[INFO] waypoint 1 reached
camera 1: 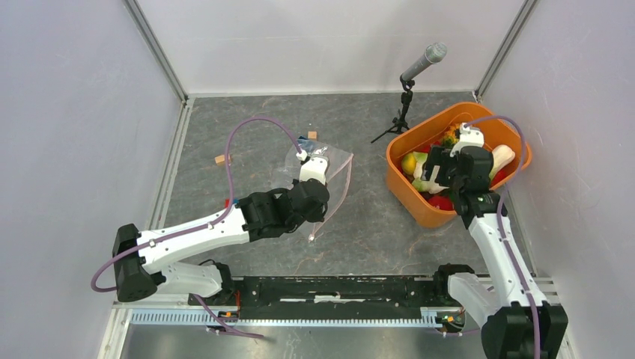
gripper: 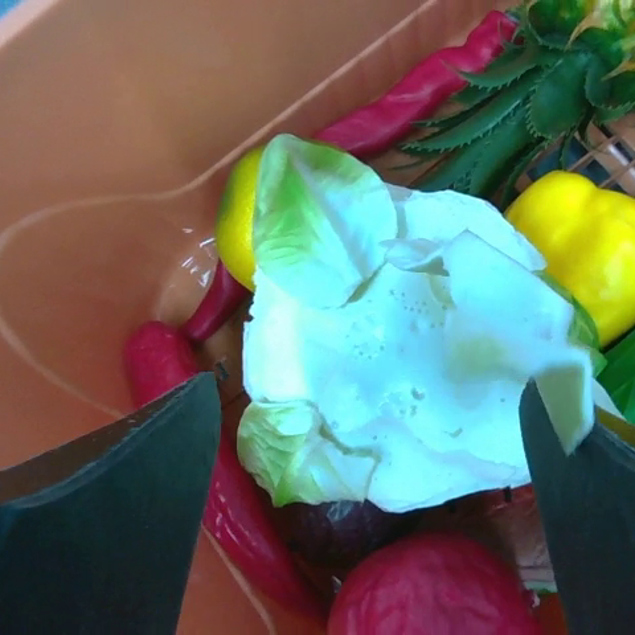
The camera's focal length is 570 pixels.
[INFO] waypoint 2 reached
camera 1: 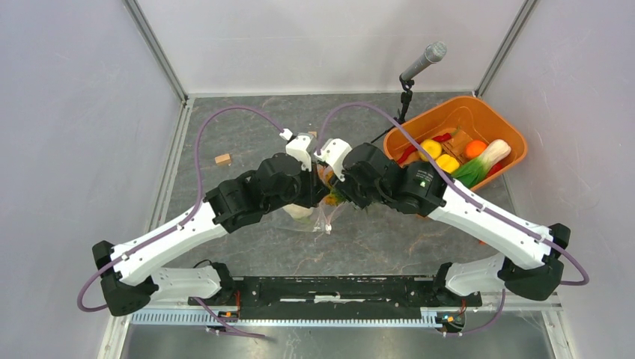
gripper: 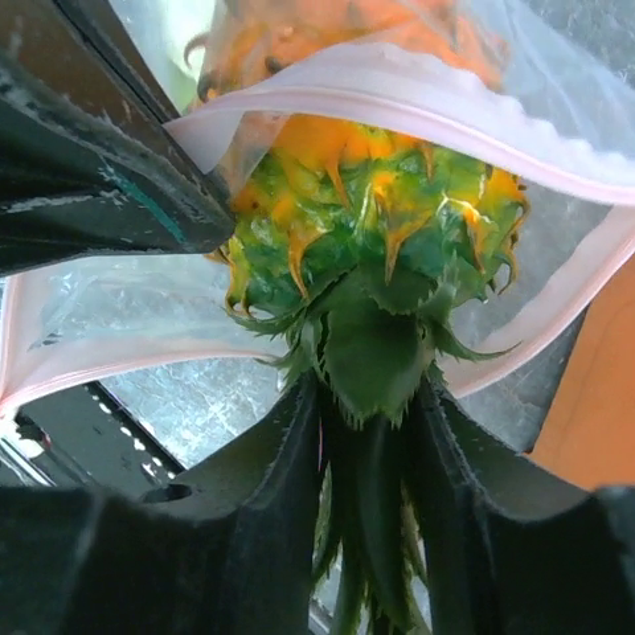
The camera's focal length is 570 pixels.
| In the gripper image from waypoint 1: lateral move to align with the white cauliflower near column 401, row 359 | Right by 9 mm |
